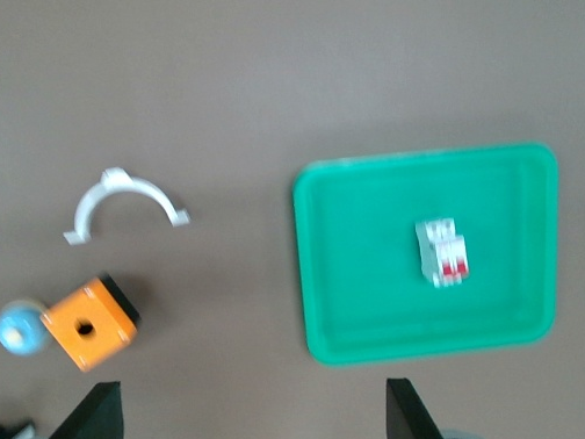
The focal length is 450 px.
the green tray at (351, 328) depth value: 613 mm
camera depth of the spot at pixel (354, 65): 552 mm
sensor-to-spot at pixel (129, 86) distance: 537 mm
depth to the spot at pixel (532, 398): 652 mm
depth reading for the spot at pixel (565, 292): 625 mm
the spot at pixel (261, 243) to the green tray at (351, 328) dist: 170 mm
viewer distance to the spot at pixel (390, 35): 548 mm
